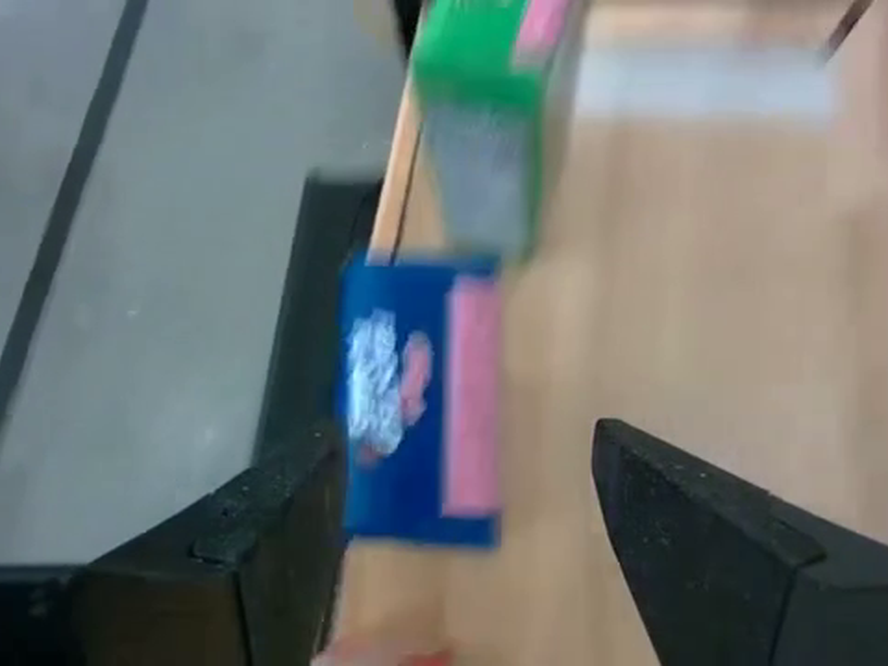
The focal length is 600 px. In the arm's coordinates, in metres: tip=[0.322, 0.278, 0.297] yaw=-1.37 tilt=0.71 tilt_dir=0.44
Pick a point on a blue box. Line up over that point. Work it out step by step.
Blue box: at (417, 400)
Going straight down, the gripper lands at: (489, 465)
Offset right in the image ≈ -0.015 m
Offset up in the image ≈ 0.014 m
Image right, in the arm's axes = (cos(yaw), sin(yaw)) = (cos(-1.37), sin(-1.37)) = (0.199, -0.980)
Image up, in the arm's axes = (-sin(yaw), cos(yaw)) = (0.980, 0.199)
Move = offset right × image right + offset up × image up = -0.015 × (0.199, -0.980) + 0.014 × (0.980, 0.199) = (0.011, 0.017) m
New position = tip + move = (0.322, 0.278) + (0.011, 0.017) = (0.333, 0.295) m
Distance to move = √(0.011² + 0.017²) = 0.02025 m
Lined up before the move (within 0.02 m)? 0.02025 ≥ 0.02, so no
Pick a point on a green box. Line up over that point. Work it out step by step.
Green box: at (491, 111)
Going straight down, the gripper lands at: (489, 465)
Offset right in the image ≈ 0.004 m
Offset up in the image ≈ 0.107 m
Image right, in the arm's axes = (cos(yaw), sin(yaw)) = (cos(-1.37), sin(-1.37)) = (0.199, -0.980)
Image up, in the arm's axes = (-sin(yaw), cos(yaw)) = (0.980, 0.199)
Move = offset right × image right + offset up × image up = 0.004 × (0.199, -0.980) + 0.107 × (0.980, 0.199) = (0.106, 0.017) m
New position = tip + move = (0.322, 0.278) + (0.106, 0.017) = (0.428, 0.295) m
Distance to move = √(0.106² + 0.017²) = 0.107 m
Lined up before the move (within 0.02 m)? 0.107 ≥ 0.02, so no
